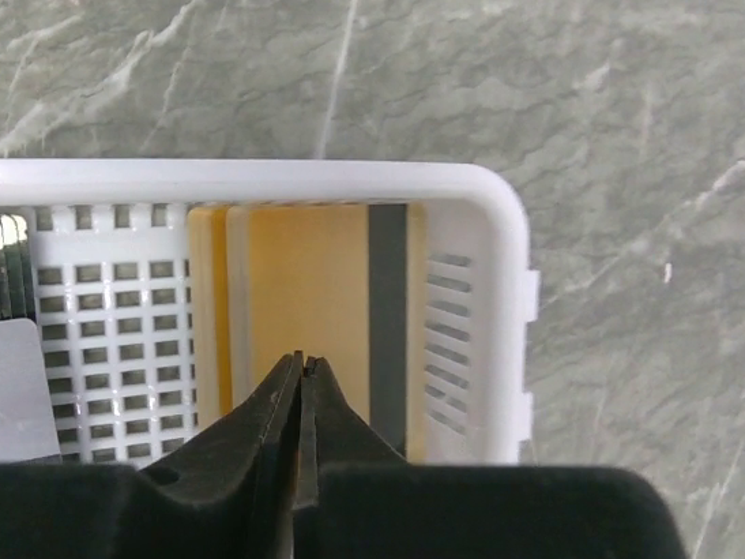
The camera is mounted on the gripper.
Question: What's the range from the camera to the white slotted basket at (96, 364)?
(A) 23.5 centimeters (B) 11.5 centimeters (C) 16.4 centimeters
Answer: C

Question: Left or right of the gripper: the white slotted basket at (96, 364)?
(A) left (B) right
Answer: A

